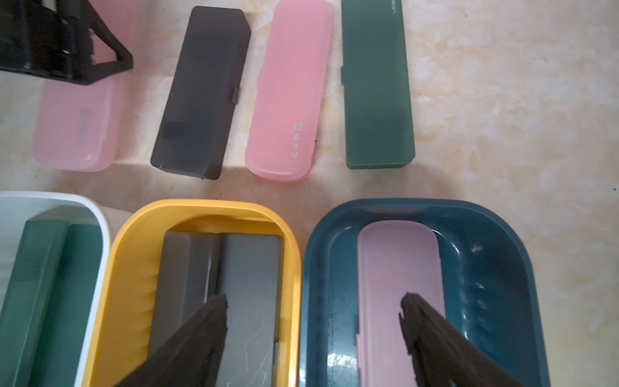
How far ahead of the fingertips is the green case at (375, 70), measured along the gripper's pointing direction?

21.5 centimeters

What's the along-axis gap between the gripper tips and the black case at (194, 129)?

18.9 centimeters

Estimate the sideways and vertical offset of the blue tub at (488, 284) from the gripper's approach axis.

14.8 centimeters right; 6.3 centimeters down

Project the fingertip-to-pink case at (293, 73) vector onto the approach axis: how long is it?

23.0 centimeters

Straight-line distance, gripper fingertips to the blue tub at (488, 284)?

17.6 centimeters

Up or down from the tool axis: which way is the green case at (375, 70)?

up

